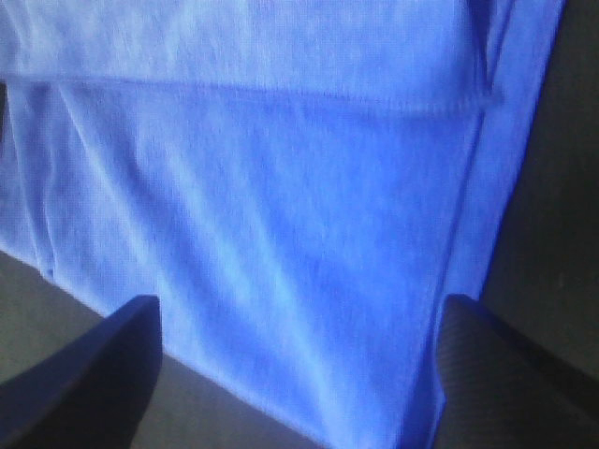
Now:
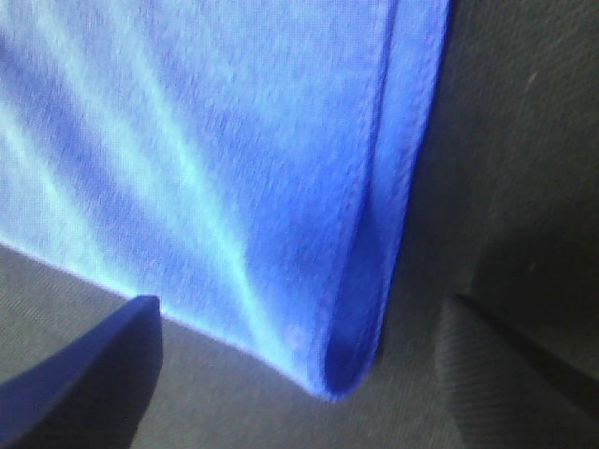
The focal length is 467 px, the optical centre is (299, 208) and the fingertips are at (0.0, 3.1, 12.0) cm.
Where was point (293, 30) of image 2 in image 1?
[378, 213]
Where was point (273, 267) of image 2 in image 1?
[351, 383]
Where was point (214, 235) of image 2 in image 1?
[298, 348]
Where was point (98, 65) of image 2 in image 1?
[215, 204]
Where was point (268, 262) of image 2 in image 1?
[344, 380]
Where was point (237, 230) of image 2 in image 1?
[320, 349]
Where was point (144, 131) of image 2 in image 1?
[247, 257]
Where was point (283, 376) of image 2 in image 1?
out of view
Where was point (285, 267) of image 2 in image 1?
[362, 384]
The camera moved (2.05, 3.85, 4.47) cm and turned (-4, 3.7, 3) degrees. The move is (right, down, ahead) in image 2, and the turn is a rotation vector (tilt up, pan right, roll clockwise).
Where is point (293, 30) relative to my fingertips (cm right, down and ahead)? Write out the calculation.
Same point in image 1: (378, 213)
Lens distortion: small
With the camera's turn undone = (378, 213) rotated by (4, -3.7, -3) degrees = (347, 177)
Shift in y = 177 − 30 = 147 px
Pixels from centre = 177 − 208 = -31 px
Depth = (focal length × move down − pixels from centre × move ahead) / shift = (467 × 3.85 − (-31) × 4.47) / 147 = (1797.95 − (-138.57)) / 147 = 1936.52 / 147 = 13.2 cm
Right of the camera = (x − centre x) × depth / focal length = (293 − 299) × 13.2 / 467 = -0.2 cm
Down from the camera = (y − centre y) × depth / focal length = (30 − 208) × 13.2 / 467 = -5.0 cm
From the fingertips = (right, down, depth) − fingertips = (-0.2, -5.0, 13.2) − (0.0, 3.1, 12.0) = (-0.2, -8.1, 1.2) cm
Would the fingertips close on that exact spot? no
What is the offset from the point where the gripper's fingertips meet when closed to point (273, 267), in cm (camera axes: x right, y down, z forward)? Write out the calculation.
Same point in image 1: (351, 383)
Lens distortion: small
With the camera's turn undone = (351, 383) rotated by (4, -3.7, -3) degrees = (328, 344)
Shift in y = 344 − 267 = 77 px
Pixels from centre = 344 − 208 = 136 px
Depth = (focal length × move down − pixels from centre × move ahead) / shift = (467 × 3.85 − 136 × 4.47) / 77 = (1797.95 − 607.92) / 77 = 1190.03 / 77 = 15.5 cm
Right of the camera = (x − centre x) × depth / focal length = (273 − 299) × 15.5 / 467 = -0.9 cm
Down from the camera = (y − centre y) × depth / focal length = (267 − 208) × 15.5 / 467 = 2.0 cm
From the fingertips = (right, down, depth) − fingertips = (-0.9, 2.0, 15.5) − (0.0, 3.1, 12.0) = (-0.9, -1.1, 3.5) cm
Would the fingertips close on that exact spot? no
